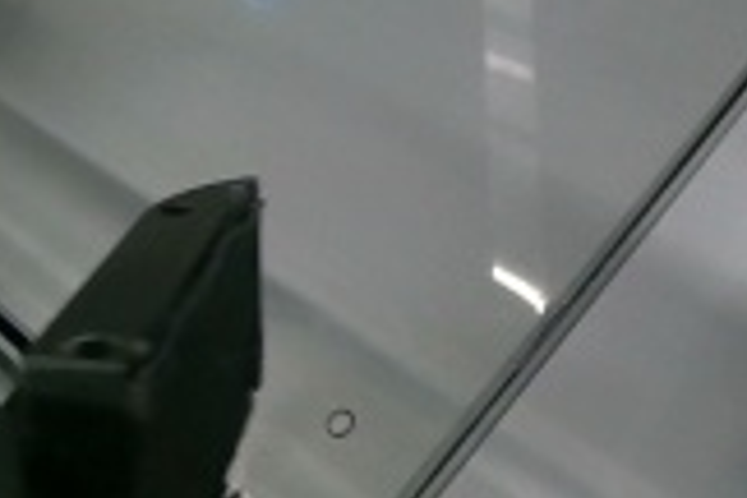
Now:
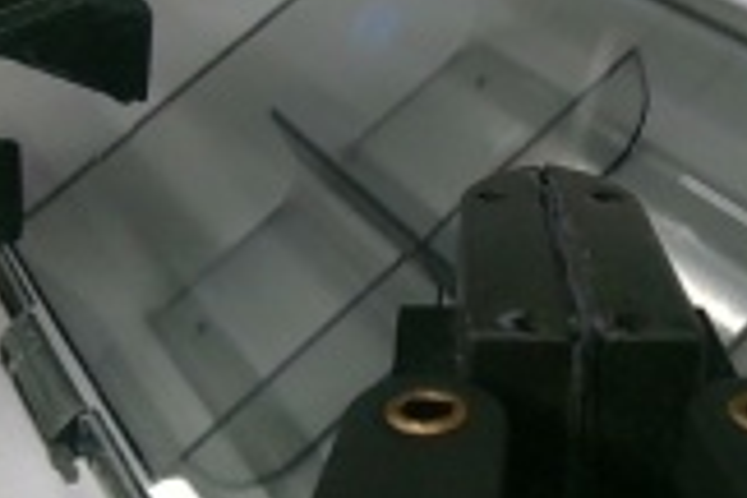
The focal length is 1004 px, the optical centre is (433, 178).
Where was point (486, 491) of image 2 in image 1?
on the gripper
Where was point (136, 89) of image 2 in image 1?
moved
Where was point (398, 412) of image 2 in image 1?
on the gripper
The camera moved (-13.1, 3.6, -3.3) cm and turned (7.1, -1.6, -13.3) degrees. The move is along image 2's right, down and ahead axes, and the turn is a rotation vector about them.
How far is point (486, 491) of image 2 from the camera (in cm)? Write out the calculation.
In image 1: it moves with the camera, so can't triangulate
Depth by eye: about 6.3 cm
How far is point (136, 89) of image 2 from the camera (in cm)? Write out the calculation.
In image 1: it moved, so can't triangulate
Depth by eye: about 21.3 cm
